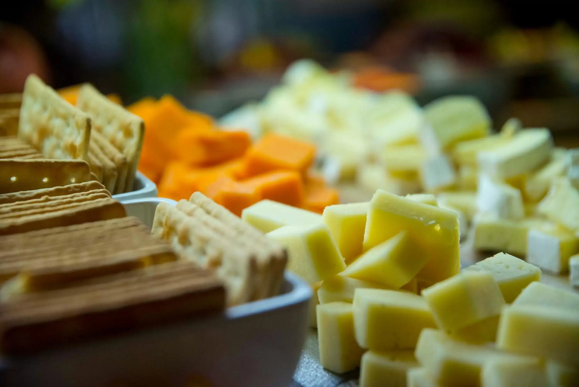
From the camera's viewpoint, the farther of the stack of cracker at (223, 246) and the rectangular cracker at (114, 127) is the rectangular cracker.
